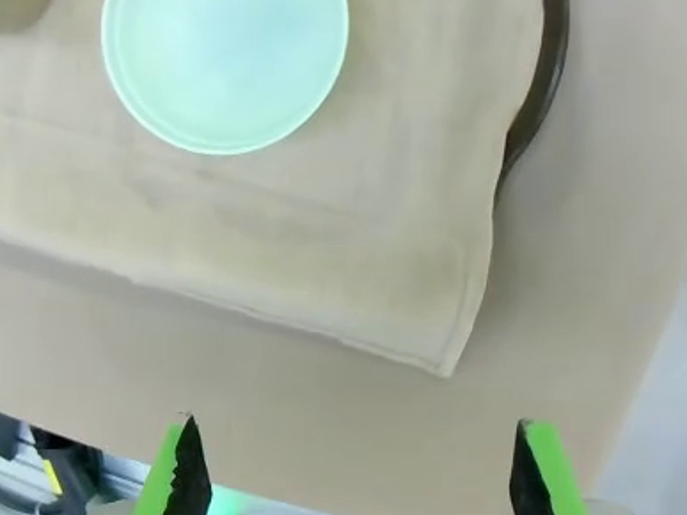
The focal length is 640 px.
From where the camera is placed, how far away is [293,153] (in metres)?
0.332

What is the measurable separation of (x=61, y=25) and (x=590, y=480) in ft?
1.412

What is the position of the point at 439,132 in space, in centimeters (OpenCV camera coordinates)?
(4.9, -6.3, 32.0)

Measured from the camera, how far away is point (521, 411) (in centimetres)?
37.4

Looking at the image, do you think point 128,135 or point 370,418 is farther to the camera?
point 370,418

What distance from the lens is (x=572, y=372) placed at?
1.190 feet

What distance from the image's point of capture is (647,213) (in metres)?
0.328

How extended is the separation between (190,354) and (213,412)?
1.68 inches

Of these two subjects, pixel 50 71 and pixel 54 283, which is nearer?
pixel 50 71

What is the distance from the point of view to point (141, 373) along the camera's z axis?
39.5cm

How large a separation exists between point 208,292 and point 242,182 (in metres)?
0.064

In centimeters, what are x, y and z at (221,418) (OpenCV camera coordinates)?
(-7.8, 10.3, 39.8)

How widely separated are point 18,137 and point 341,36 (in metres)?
0.205

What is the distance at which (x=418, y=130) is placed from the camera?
0.321 meters

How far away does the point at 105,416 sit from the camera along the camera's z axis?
410mm

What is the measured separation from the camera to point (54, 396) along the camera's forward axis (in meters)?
0.410

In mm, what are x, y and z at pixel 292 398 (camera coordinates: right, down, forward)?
(-32, 87, 388)

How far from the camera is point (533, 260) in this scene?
1.129 ft

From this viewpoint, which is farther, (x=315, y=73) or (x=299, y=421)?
(x=299, y=421)

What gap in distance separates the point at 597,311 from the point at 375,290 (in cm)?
13.0

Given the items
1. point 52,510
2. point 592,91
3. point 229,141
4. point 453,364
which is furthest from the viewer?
point 52,510

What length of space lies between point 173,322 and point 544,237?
223 mm

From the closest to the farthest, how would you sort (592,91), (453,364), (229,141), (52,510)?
(229,141), (592,91), (453,364), (52,510)
